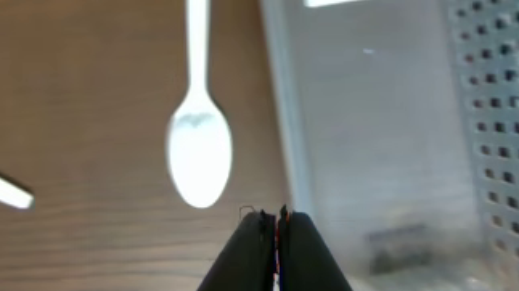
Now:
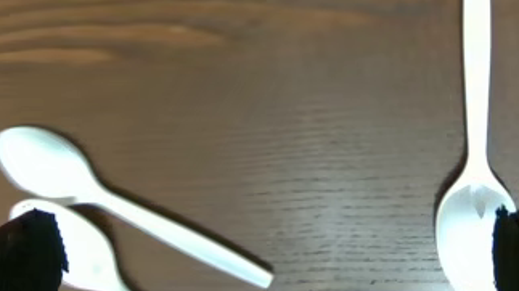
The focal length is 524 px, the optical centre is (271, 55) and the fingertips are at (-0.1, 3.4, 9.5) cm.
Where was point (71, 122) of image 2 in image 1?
out of view
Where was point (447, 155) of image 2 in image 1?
[177, 88]
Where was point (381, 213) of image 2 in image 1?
[126, 138]
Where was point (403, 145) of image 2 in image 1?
[147, 81]
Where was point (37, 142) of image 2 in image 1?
out of view
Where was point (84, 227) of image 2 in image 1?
out of view
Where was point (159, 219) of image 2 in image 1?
out of view
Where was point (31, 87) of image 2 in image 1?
out of view
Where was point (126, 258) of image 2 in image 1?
out of view
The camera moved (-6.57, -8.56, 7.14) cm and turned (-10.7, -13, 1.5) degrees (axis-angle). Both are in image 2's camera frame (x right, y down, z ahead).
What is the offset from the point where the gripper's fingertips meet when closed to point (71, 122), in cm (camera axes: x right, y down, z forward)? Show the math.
Match in image 1: out of view, so can't triangulate
Depth ≈ 27.9 cm
Right of the camera = (x − centre x) × depth ÷ focal length = (71 − 271) × 27.9 ÷ 524 = -10.6 cm
Down from the camera = (y − centre y) × depth ÷ focal length = (122 − 55) × 27.9 ÷ 524 = 3.6 cm
From the fingertips = (right, down, depth) − fingertips = (-10.6, 3.6, 27.9) − (-0.1, 3.4, 9.5) = (-10.5, 0.2, 18.4) cm
Between the fingers? no
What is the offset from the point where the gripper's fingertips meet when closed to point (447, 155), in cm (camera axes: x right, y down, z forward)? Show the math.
Match in image 1: (177, 88)
Lens distortion: small
Corrected for the turn = (177, 88) rotated by (10.7, 13, -1.5) degrees = (297, -10)
Disparity in y = -10 − 155 = -165 px
Pixels from centre = -10 − 55 = -65 px
Depth = (focal length × move down − pixels from centre × move ahead) ÷ disparity = (524 × (-8.56) − (-65) × 7.14) ÷ (-165) = (-4485.44 − (-464.1)) ÷ (-165) = -4021.34 ÷ (-165) = 24.4 cm
Right of the camera = (x − centre x) × depth ÷ focal length = (447 − 271) × 24.4 ÷ 524 = 8.2 cm
Down from the camera = (y − centre y) × depth ÷ focal length = (155 − 55) × 24.4 ÷ 524 = 4.7 cm
From the fingertips = (right, down, depth) − fingertips = (8.2, 4.7, 24.4) − (-0.1, 3.4, 9.5) = (8.3, 1.3, 14.9) cm
Between the fingers? no
